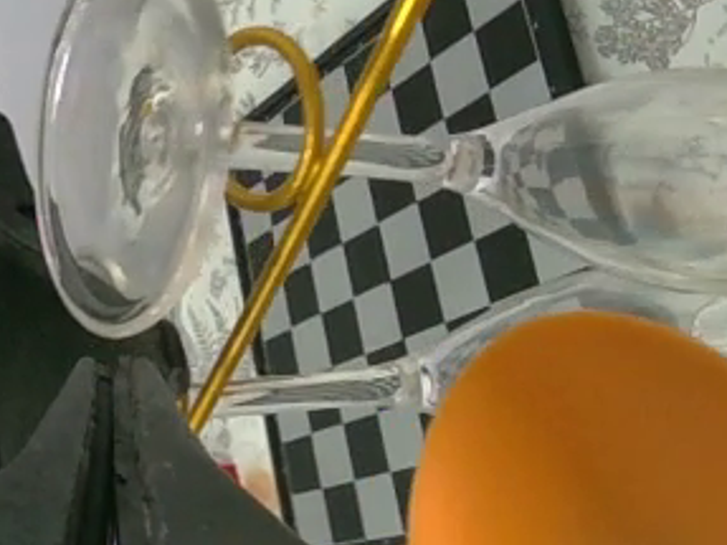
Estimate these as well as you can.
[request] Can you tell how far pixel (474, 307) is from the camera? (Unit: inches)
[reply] about 24.1 in
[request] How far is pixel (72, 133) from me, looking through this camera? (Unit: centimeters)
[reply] about 19.0 cm
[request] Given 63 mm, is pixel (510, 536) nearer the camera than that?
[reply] no
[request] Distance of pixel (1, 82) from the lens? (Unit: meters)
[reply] about 0.903 m
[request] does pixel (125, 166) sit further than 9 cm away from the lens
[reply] yes
